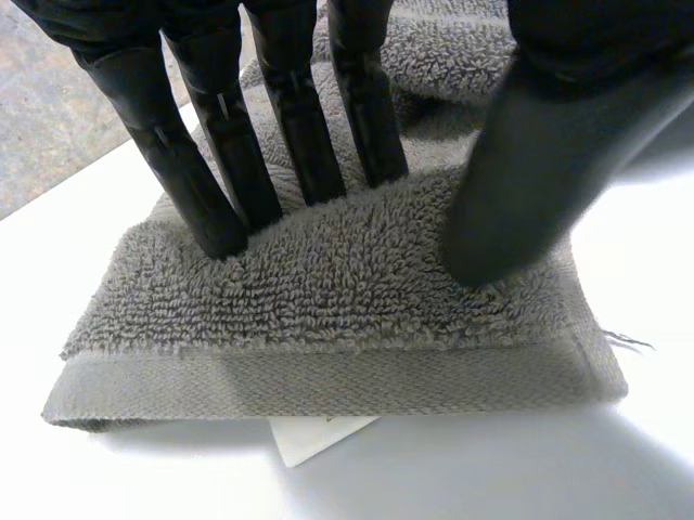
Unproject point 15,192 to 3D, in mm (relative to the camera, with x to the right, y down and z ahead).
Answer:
(-433, -93, 550)

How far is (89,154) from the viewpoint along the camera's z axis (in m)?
0.568

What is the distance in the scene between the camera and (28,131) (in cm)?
53.0

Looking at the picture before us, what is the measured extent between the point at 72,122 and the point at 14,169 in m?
0.093

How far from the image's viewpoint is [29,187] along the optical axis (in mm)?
554

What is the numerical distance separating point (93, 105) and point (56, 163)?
9.1 centimetres

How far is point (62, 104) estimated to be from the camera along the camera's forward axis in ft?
1.751

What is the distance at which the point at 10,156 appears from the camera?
53.2cm

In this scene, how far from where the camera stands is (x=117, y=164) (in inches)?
19.41

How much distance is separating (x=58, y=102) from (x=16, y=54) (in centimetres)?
6.0

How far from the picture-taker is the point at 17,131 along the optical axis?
0.526 m

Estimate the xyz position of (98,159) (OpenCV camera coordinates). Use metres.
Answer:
(-0.340, -0.142, 0.575)

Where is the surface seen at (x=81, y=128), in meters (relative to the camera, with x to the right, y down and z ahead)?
(-0.349, -0.178, 0.553)

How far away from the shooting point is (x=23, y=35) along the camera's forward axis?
493 millimetres

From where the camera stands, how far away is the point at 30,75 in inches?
20.05
